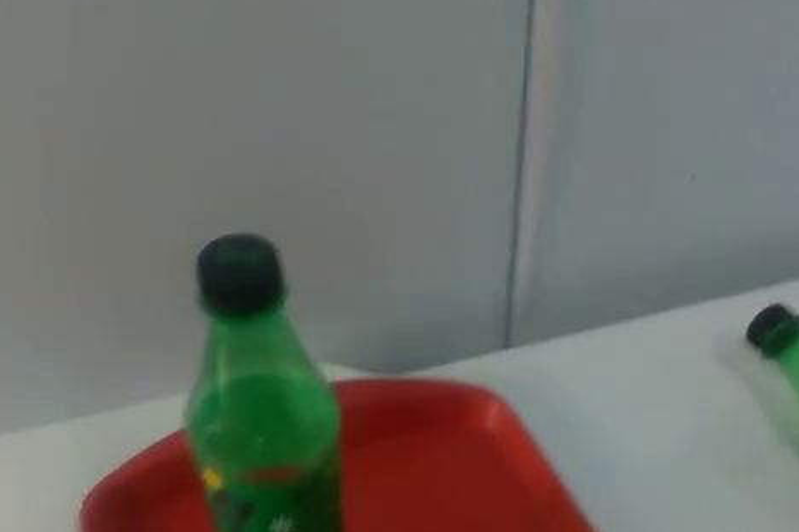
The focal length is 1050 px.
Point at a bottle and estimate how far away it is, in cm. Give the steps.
Location: (264, 407)
Endpoints: (195, 460), (339, 448)
Apparent size = √((339 - 195)² + (460 - 448)²) = 144 px
Real size ≈ 5.5 cm
Depth = focal length · real size / apparent size = 1050 · 5.5 / 144 = 40.1 cm
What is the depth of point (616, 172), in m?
0.62
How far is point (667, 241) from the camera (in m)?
0.67
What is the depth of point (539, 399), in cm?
62.6
